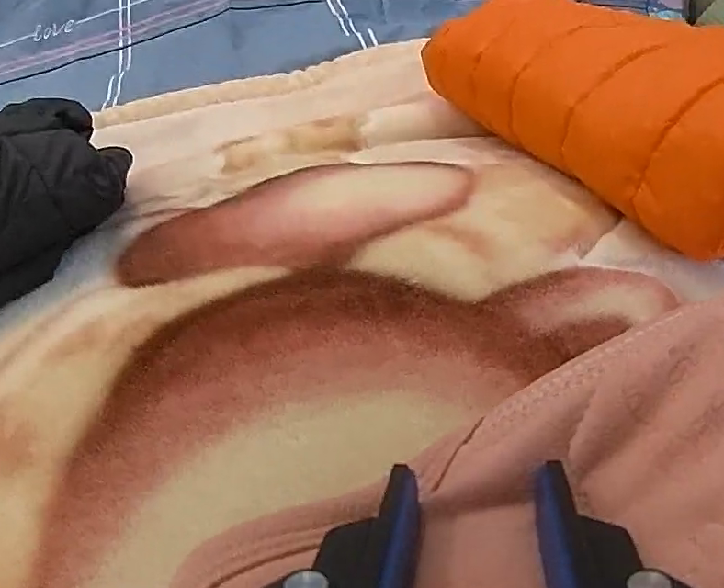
1. depth of pixel (266, 190)
A. 1100 millimeters
B. 588 millimeters
C. 168 millimeters
D. 315 millimeters
D. 315 millimeters
2. Need the closer of pixel (553, 314) and pixel (567, 83) to the camera.
A. pixel (553, 314)
B. pixel (567, 83)
A. pixel (553, 314)
3. What's the distance from my viewpoint to pixel (203, 523)?
A. 73 millimeters
B. 144 millimeters
B. 144 millimeters
4. Quick one: depth of pixel (201, 226)?
A. 162 millimeters
B. 276 millimeters
B. 276 millimeters
5. Please tell me the depth of pixel (446, 483) as seen from the camera.
A. 73 millimeters
B. 106 millimeters
B. 106 millimeters
6. What's the range from the camera to pixel (510, 80)?
A. 165 millimeters
B. 318 millimeters
B. 318 millimeters
